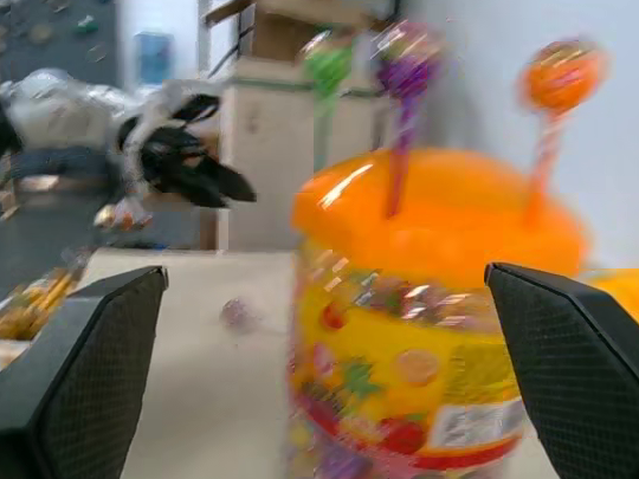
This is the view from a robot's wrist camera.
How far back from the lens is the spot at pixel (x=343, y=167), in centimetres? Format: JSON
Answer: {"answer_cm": 27.7}
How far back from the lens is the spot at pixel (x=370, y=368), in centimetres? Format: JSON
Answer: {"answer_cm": 24.1}
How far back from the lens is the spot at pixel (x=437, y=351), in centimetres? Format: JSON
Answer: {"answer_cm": 22.5}
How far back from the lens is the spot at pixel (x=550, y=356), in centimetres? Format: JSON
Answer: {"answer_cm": 7.9}
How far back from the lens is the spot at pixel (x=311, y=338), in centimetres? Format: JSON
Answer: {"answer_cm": 26.2}
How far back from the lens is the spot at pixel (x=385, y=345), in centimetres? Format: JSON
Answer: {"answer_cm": 23.4}
